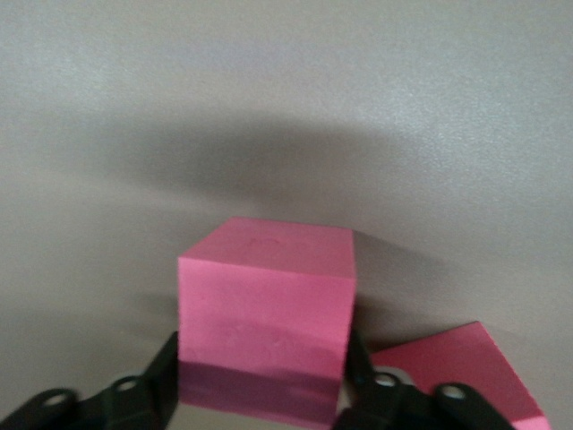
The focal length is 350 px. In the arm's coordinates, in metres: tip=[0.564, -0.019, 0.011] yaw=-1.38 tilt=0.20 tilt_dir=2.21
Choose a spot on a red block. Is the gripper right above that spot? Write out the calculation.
Red block: pixel (267, 287)
Spot straight below the gripper: (265, 342)
Error right in the image ~ 0.014 m
Error up in the image ~ 0.049 m
Image right, in the arm's axes = (cos(yaw), sin(yaw)) = (cos(-1.38), sin(-1.38)) = (0.190, -0.982)
Image up, in the arm's axes = (-sin(yaw), cos(yaw)) = (0.982, 0.190)
Move = error right * image right + error up * image up = 0.014 * (0.190, -0.982) + 0.049 * (0.982, 0.190) = (0.051, -0.004) m
New position = tip + move = (0.564, -0.019) + (0.051, -0.004) = (0.615, -0.023) m
Distance to move = sqrt(0.051**2 + (-0.004)**2) = 0.051 m
Lined up (within 0.02 m)? 0.051 >= 0.02, so no
